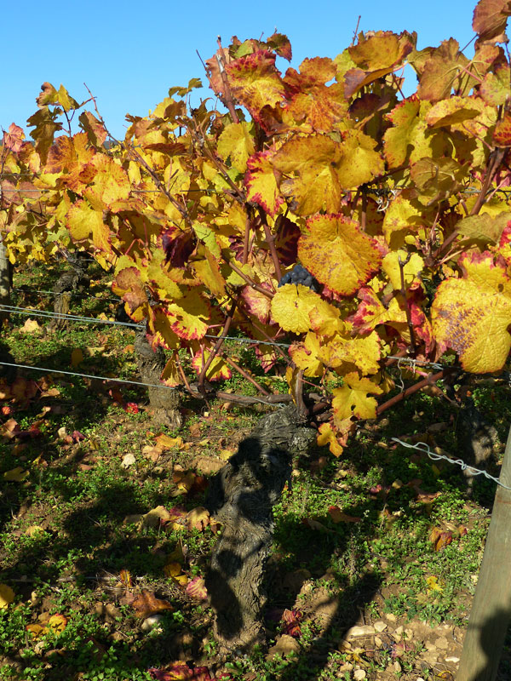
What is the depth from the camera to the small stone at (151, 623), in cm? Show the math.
Edges: (140, 628), (161, 618)
Actual size parallel to the image plane: about 13.1 cm
Size in pixels = sqrt((161 - 140)^2 + (628 - 618)^2) = 23 px
Focal length: about 520 px
Depth = focal length * actual size / size in pixels = 520 * 13.1 / 23 = 296.2 cm
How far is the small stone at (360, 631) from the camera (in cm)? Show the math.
Edges: (346, 634), (375, 629)
Actual size parallel to the image plane: about 16.5 cm
Size in pixels = sqrt((375 - 346)^2 + (634 - 629)^2) = 29 px
Depth = focal length * actual size / size in pixels = 520 * 16.5 / 29 = 295.9 cm
